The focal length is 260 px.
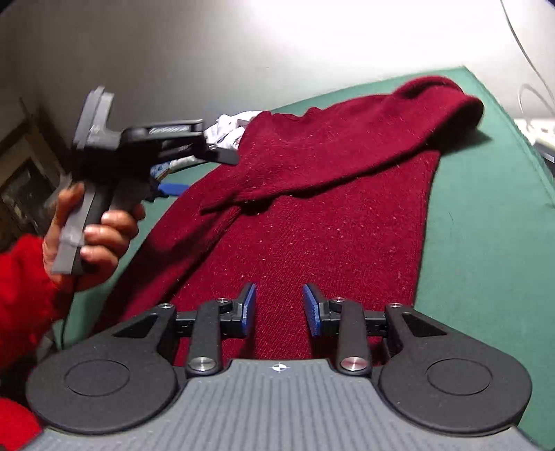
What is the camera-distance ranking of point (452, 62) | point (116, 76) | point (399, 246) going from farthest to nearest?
point (116, 76), point (452, 62), point (399, 246)

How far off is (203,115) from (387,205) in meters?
0.766

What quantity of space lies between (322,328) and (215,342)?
45mm

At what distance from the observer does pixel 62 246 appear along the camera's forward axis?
163 mm

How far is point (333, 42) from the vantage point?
46.5 cm

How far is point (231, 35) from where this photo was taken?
526mm

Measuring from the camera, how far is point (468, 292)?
119mm

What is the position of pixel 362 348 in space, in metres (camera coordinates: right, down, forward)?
(0.022, 0.032, 0.064)

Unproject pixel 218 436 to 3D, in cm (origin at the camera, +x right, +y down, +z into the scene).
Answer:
(-1.2, 3.7, 3.5)

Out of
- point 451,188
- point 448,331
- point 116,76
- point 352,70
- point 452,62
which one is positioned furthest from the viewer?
point 116,76

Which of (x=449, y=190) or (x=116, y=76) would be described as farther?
(x=116, y=76)

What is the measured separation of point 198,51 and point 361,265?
755mm

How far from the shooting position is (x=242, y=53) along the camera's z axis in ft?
1.836

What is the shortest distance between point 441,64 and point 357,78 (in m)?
0.206

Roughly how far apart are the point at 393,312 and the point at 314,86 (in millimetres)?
626

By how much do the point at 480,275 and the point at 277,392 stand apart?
14.1 cm

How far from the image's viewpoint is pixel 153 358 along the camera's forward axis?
0.056m

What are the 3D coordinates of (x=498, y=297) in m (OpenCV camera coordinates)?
(0.123, 0.036, 0.105)

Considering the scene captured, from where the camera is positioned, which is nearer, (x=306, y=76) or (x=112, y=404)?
(x=112, y=404)

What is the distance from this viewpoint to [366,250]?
0.161 meters

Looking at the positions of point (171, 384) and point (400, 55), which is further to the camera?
point (400, 55)

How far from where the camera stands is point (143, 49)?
2.023ft

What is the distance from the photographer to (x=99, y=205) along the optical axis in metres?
0.185
